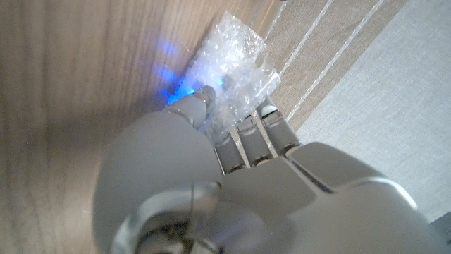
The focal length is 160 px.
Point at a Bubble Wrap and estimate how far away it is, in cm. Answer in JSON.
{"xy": [223, 69], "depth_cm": 13.8}
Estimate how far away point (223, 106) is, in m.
0.13
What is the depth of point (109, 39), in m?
0.07
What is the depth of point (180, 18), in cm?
10.6
